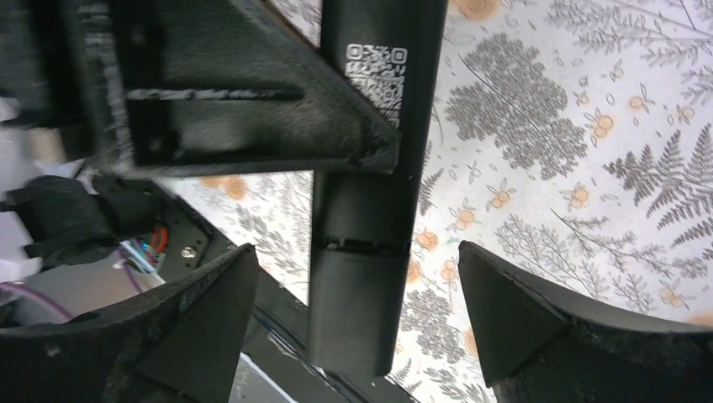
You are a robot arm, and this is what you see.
Question: Are my fingertips within 20 cm of the white QR label at (x=376, y=65)?
Answer: Yes

